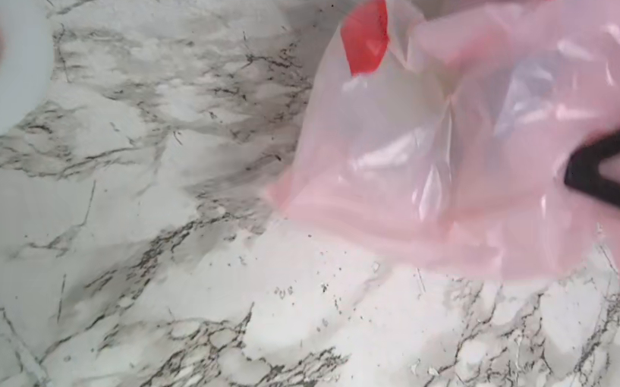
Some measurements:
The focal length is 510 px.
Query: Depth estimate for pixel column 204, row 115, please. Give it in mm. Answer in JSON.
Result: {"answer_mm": 308}
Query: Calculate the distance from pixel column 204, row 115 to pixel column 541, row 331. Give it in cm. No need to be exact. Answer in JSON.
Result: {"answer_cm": 24}
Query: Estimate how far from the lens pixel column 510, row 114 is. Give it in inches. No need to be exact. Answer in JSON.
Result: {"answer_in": 8}
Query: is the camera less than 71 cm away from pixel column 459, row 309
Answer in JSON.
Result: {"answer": true}
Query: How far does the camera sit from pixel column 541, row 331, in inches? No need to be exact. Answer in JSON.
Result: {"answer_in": 12}
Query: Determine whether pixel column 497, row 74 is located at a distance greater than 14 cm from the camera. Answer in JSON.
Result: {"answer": true}
